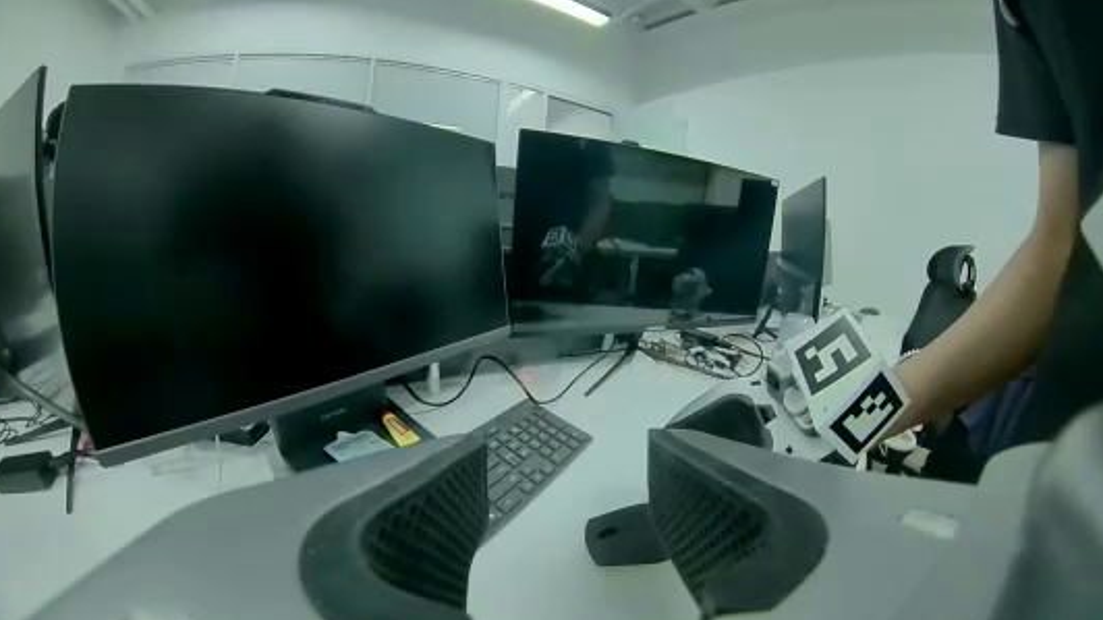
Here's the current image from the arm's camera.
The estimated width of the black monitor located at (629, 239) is 0.364 m.
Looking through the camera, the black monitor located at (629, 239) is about 0.586 m away.
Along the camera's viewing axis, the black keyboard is 0.405 m out.
